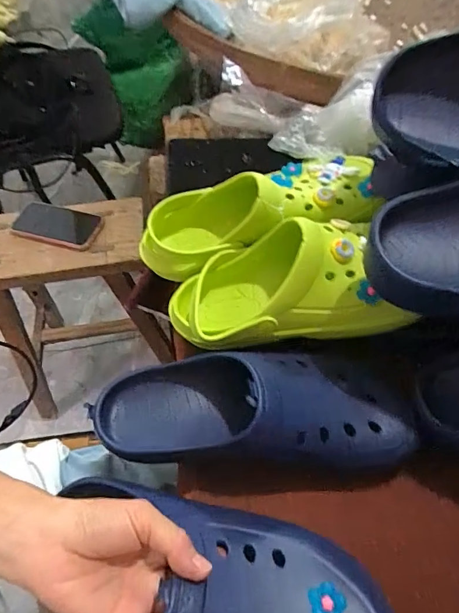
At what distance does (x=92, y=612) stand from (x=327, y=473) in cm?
21.1

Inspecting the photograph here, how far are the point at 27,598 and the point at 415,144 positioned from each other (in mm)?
497

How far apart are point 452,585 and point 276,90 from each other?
619mm

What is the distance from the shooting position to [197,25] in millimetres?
711

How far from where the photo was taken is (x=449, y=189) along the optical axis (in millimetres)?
313

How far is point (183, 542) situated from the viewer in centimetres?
26.6

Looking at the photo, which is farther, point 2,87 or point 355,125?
point 2,87

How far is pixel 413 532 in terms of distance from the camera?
1.273 ft

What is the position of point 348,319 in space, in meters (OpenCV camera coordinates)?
(0.115, 0.013, 0.402)

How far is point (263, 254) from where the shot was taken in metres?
0.446

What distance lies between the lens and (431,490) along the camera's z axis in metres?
0.391

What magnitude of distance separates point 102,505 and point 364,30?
74.8 centimetres

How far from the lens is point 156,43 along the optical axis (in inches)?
64.07

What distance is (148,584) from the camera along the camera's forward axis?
278 mm

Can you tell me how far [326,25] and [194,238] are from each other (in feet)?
1.268

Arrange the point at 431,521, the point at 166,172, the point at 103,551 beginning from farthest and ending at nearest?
the point at 166,172, the point at 431,521, the point at 103,551

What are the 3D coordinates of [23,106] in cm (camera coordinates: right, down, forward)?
(-57.5, -55.8, 113.9)

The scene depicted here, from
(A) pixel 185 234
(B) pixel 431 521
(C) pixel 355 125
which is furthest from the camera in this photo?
(A) pixel 185 234

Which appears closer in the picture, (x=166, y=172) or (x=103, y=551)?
(x=103, y=551)

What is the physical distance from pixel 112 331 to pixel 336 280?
77.3 centimetres

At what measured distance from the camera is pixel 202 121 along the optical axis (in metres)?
0.670

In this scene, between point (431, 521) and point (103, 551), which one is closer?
point (103, 551)

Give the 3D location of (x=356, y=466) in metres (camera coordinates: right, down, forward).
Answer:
(0.110, 0.139, 0.361)
